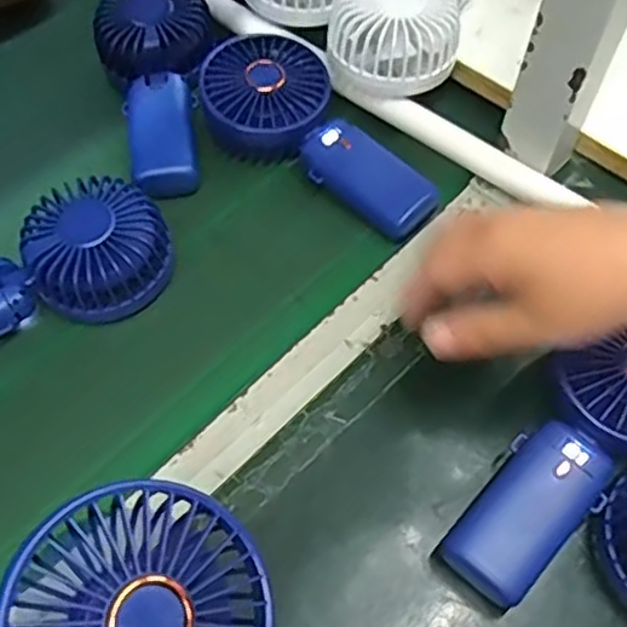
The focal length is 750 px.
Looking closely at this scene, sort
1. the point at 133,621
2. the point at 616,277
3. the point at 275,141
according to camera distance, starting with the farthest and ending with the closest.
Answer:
1. the point at 275,141
2. the point at 616,277
3. the point at 133,621

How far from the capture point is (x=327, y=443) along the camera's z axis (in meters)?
0.405

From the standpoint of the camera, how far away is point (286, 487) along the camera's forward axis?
39.2 cm

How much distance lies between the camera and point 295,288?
0.489 metres

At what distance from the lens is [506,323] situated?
35.2 centimetres

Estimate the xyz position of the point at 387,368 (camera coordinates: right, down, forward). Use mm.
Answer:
(43, 32, 431)

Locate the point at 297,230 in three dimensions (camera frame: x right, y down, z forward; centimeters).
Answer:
(-1.1, -5.5, 50.3)

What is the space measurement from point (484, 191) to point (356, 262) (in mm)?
100

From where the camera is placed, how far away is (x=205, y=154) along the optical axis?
0.530m

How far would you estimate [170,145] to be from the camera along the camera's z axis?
50.5cm

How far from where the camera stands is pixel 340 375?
0.428 m

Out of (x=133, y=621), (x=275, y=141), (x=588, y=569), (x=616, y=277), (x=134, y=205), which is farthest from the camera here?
(x=275, y=141)

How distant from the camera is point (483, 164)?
499 mm

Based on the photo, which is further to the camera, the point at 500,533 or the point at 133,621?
the point at 500,533

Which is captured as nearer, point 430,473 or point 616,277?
point 616,277

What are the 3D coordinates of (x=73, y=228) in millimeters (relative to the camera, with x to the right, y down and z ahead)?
(-141, -50, 441)

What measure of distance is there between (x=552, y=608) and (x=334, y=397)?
0.510 ft

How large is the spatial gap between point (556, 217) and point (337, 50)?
0.236 meters

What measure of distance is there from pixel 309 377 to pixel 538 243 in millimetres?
153

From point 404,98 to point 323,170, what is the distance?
0.081 meters

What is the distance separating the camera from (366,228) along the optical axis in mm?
500

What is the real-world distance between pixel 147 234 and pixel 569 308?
242 mm

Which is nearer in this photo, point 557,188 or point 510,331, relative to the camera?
point 510,331
